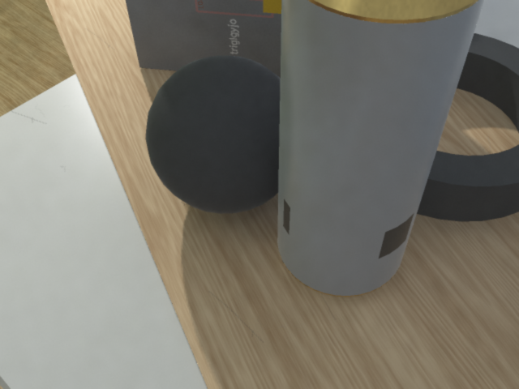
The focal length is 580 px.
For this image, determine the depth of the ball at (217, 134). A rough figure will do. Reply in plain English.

The ball at (217, 134) sits about 0.21 m away.

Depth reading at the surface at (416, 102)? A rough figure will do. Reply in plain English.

Close to 0.15 m.

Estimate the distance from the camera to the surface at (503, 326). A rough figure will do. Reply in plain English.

It's 0.22 m away.

